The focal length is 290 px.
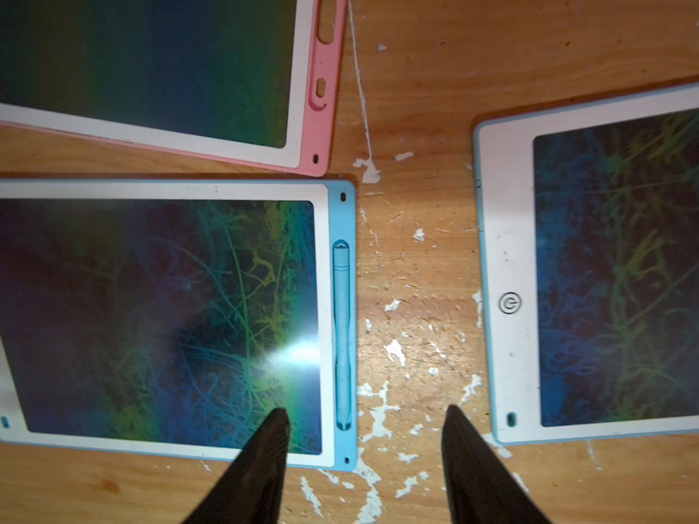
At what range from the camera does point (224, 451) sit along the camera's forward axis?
224 mm

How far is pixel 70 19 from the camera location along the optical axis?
0.559 feet

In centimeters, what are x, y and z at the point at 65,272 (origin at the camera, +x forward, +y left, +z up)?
(20.9, 18.9, -0.7)

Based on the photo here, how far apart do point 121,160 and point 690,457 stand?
1.291 feet

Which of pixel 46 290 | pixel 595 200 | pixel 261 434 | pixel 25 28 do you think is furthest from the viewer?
pixel 46 290

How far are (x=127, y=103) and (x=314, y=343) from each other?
0.171 m

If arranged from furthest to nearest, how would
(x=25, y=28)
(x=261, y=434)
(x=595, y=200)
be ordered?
(x=25, y=28) > (x=595, y=200) > (x=261, y=434)

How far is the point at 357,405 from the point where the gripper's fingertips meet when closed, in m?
0.115

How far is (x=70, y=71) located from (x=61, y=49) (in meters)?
0.011

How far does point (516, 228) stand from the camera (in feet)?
0.514

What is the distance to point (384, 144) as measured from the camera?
0.162 meters

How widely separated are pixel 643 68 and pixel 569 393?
16.9 cm

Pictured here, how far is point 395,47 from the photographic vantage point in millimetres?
150

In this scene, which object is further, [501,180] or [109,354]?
[109,354]

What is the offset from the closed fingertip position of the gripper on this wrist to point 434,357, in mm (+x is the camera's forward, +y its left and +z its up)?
(90, -48, -8)

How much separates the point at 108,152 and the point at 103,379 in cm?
14.9

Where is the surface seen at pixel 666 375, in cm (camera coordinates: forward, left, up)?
(16.2, -18.7, -6.3)

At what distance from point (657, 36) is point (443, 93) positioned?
10.2 centimetres

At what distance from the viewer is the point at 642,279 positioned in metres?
0.152

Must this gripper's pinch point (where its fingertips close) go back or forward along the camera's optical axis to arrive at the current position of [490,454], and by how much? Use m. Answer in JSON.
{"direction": "back", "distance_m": 0.024}

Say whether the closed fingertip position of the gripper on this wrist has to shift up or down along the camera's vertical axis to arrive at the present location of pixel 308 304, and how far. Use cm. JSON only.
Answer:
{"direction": "up", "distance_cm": 2.5}

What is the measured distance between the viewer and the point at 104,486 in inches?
10.08

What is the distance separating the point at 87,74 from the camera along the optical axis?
17.6cm

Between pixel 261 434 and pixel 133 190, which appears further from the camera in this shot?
pixel 133 190

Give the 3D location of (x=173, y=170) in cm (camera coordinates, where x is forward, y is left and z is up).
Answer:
(18.4, 10.5, 5.2)

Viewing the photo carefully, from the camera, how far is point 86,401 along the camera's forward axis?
233 millimetres

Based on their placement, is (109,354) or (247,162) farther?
(109,354)
